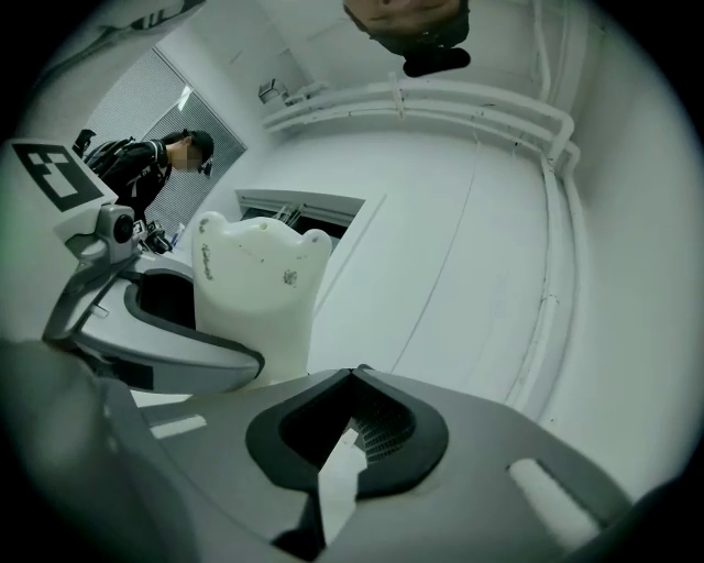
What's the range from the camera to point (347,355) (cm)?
About 69.8 centimeters from the camera.
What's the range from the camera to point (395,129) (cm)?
About 108.0 centimeters from the camera.
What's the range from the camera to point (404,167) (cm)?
About 91.2 centimeters from the camera.
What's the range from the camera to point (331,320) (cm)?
About 77.2 centimeters from the camera.
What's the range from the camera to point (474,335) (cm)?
About 55.3 centimeters from the camera.
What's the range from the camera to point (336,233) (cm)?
About 114.2 centimeters from the camera.
